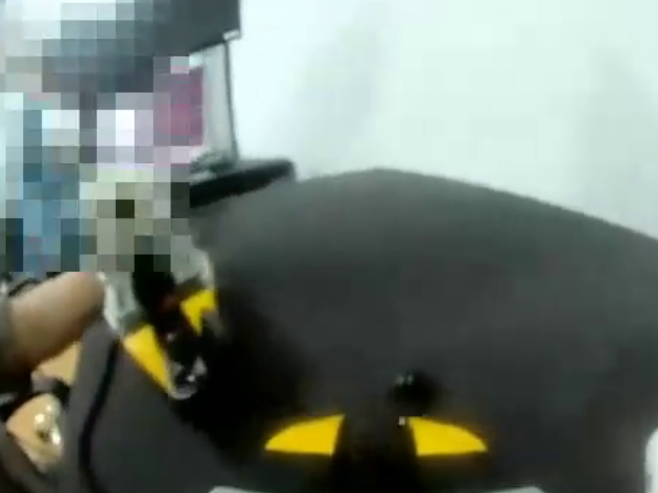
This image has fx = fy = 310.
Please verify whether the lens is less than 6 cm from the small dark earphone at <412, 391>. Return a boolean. false
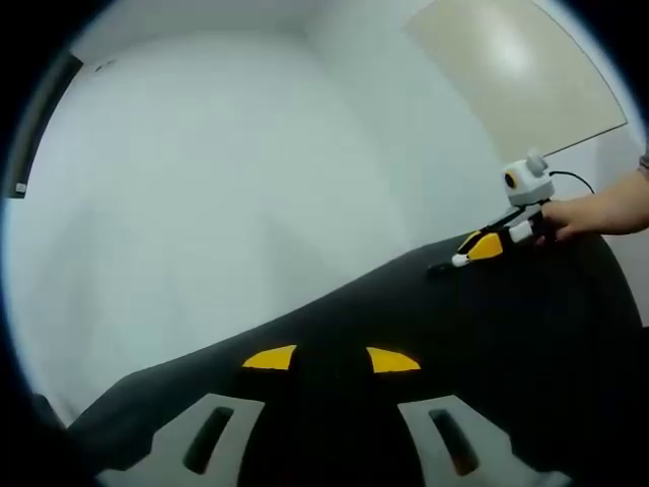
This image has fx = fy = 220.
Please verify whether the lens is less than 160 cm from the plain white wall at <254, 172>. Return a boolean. true
